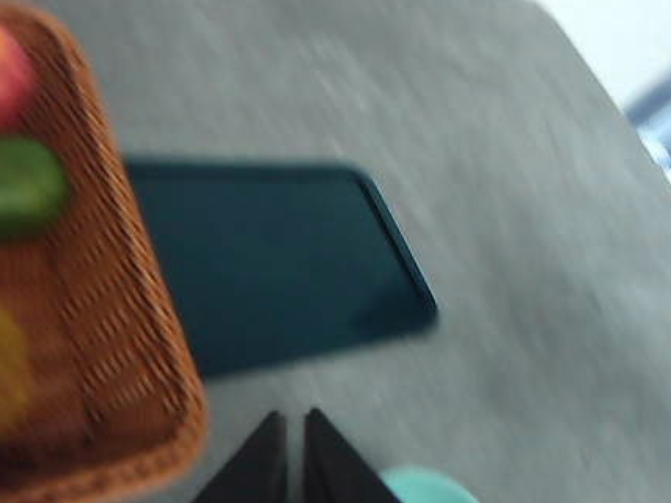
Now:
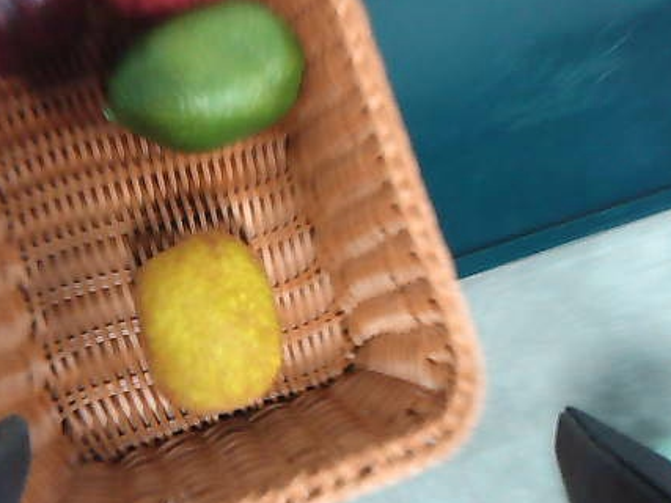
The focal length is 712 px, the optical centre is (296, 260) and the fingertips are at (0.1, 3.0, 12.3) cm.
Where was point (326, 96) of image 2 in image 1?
[85, 212]
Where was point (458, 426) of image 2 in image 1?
[185, 456]
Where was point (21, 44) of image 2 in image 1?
out of view
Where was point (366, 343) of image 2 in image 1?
[105, 418]
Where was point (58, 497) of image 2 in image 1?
out of view
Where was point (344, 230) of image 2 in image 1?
[93, 319]
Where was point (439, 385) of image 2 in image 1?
[169, 423]
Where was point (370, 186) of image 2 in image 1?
[118, 275]
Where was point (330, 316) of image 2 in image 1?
[74, 399]
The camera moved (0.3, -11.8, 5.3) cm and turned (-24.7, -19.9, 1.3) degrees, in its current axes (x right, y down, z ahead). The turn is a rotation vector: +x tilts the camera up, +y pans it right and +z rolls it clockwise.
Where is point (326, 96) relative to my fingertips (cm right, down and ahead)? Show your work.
In image 1: (85, 212)
Lens distortion: small
With the camera's turn undone = (85, 212) rotated by (24.7, 19.9, -1.3) degrees = (327, -118)
Parallax in y = -118 - 96 = -214 px
Pixels from centre = -118 - 260 = -378 px
Depth = (focal length · move down - pixels from centre · move ahead) / parallax = (712 · (-11.8) - (-378) · 5.3) / (-214) = (-8401.6 - (-2003.4)) / (-214) = -6398.2 / (-214) = 29.9 cm
Right of the camera = (x - centre x) · depth / focal length = (326 - 296) · 29.9 / 712 = 1.3 cm
Down from the camera = (y - centre y) · depth / focal length = (96 - 260) · 29.9 / 712 = -6.9 cm
Offset = (right, down, depth) - fingertips = (1.3, -6.9, 29.9) - (0.1, 3.0, 12.3) = (1.2, -9.9, 17.6) cm
Between the fingers? no
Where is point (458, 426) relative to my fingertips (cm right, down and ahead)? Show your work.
In image 1: (185, 456)
Lens distortion: small
With the camera's turn undone = (185, 456) rotated by (24.7, 19.9, -1.3) degrees = (439, 140)
Parallax in y = 140 - 426 = -286 px
Pixels from centre = 140 - 260 = -120 px
Depth = (focal length · move down - pixels from centre · move ahead) / parallax = (712 · (-11.8) - (-120) · 5.3) / (-286) = (-8401.6 - (-636)) / (-286) = -7765.6 / (-286) = 27.2 cm
Right of the camera = (x - centre x) · depth / focal length = (458 - 296) · 27.2 / 712 = 6.2 cm
Down from the camera = (y - centre y) · depth / focal length = (426 - 260) · 27.2 / 712 = 6.3 cm
Offset = (right, down, depth) - fingertips = (6.2, 6.3, 27.2) - (0.1, 3.0, 12.3) = (6.1, 3.3, 14.9) cm
Between the fingers? no
